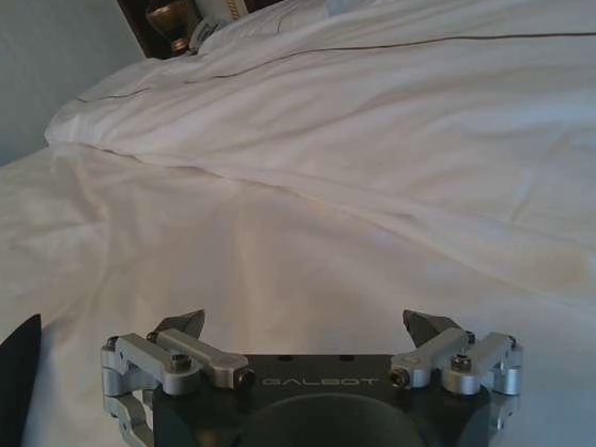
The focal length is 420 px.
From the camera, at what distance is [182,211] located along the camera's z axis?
0.48 metres

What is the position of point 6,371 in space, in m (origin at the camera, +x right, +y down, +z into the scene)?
(-0.214, 0.109, 0.299)

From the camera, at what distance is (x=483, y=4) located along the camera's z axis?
41.4 cm

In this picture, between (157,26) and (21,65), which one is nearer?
(157,26)

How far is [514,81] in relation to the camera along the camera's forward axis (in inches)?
11.54

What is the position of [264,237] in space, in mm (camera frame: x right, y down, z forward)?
(-28, 12, 355)

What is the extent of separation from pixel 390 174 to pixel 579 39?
6.79 inches

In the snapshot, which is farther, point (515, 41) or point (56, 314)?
point (56, 314)

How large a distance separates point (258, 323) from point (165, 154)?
1.341 ft

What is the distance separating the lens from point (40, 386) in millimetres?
296

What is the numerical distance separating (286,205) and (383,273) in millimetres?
140

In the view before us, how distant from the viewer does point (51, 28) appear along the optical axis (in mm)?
2899

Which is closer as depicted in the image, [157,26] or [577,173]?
[577,173]

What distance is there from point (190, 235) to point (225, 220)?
3.7 centimetres

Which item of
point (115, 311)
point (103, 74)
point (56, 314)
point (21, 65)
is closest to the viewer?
point (115, 311)

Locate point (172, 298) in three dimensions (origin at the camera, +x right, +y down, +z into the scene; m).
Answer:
(-0.099, 0.060, 0.329)

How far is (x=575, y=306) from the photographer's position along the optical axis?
0.21 m

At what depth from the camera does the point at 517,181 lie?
238 millimetres

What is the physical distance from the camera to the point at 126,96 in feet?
3.13

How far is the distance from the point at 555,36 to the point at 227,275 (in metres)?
0.31

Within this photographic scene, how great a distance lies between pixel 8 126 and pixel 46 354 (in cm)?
325.6

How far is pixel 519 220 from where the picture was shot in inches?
9.04

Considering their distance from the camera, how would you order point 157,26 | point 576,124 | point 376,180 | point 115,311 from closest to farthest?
point 576,124
point 376,180
point 115,311
point 157,26
